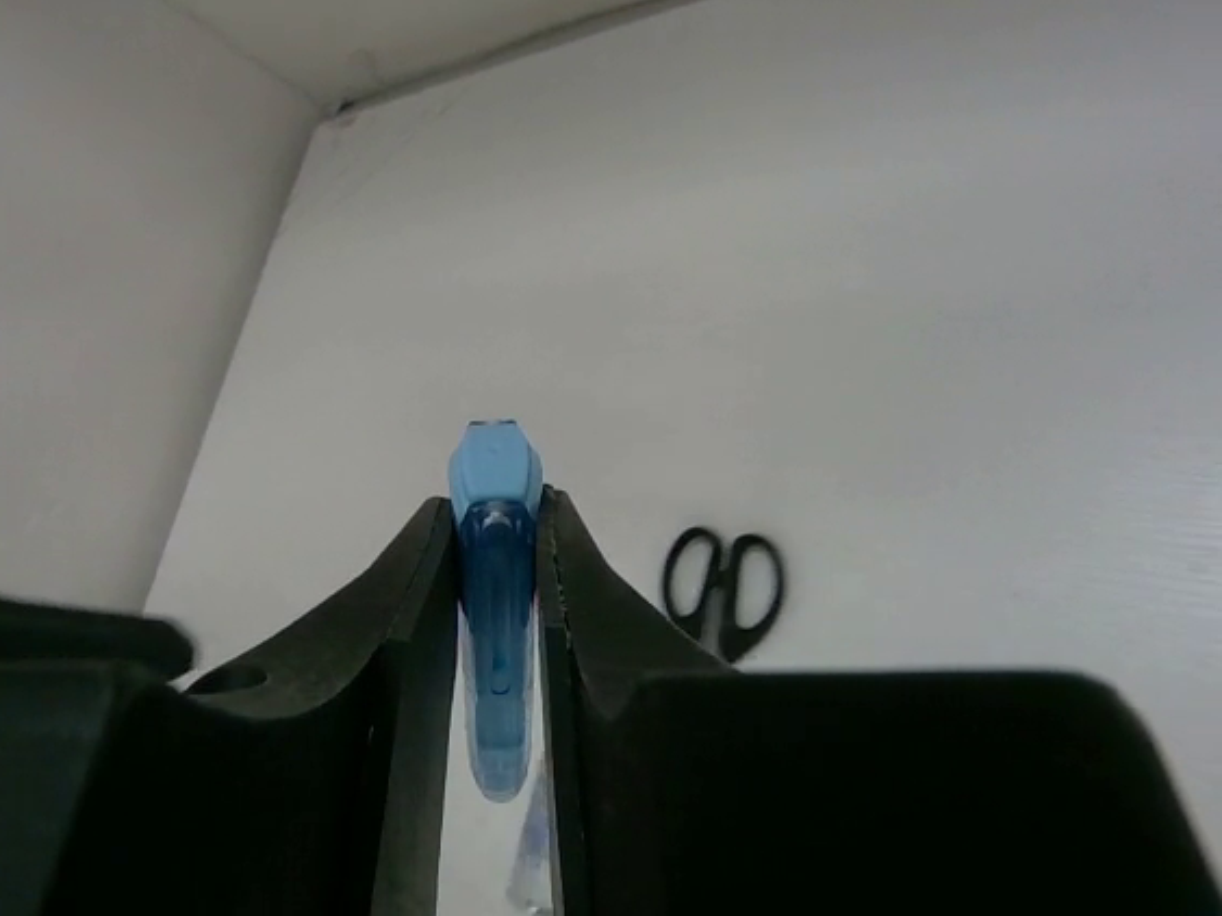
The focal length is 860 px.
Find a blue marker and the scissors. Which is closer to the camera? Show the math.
Blue marker: pixel (495, 469), depth ≈ 13.4 cm
Scissors: pixel (723, 569), depth ≈ 41.4 cm
Depths: 13.4 < 41.4
Closer to the camera: blue marker
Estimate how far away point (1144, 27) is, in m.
0.380
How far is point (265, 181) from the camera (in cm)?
87.1
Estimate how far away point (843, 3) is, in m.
0.492
